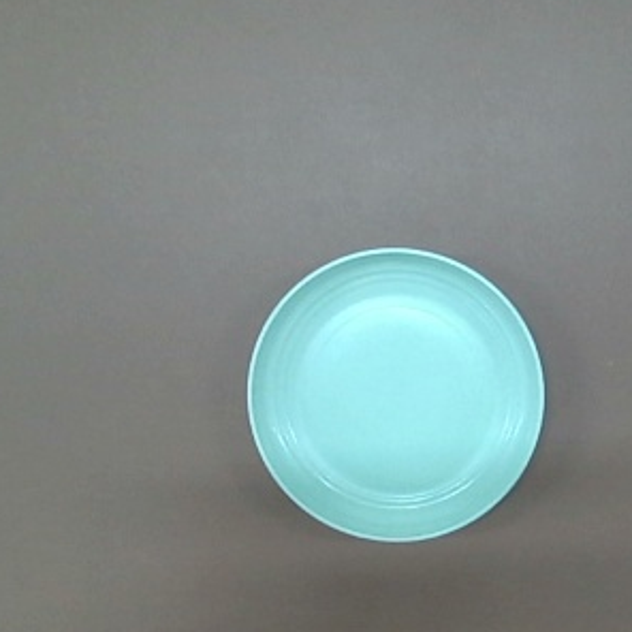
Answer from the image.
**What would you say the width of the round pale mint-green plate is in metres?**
0.197

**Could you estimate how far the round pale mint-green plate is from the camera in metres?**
0.574

